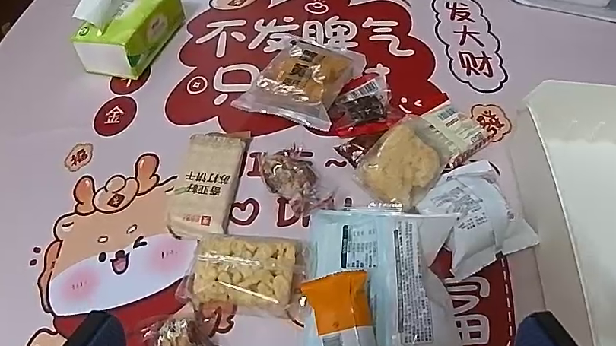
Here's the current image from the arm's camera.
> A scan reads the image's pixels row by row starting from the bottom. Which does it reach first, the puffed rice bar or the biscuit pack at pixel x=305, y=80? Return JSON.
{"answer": "the puffed rice bar"}
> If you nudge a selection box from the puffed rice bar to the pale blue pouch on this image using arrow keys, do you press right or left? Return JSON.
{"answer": "right"}
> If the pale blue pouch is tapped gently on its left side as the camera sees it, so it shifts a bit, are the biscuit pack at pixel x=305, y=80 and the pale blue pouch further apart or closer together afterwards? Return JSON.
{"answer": "further apart"}
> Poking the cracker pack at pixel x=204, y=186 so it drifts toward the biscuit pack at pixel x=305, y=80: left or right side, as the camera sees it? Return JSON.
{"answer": "left"}
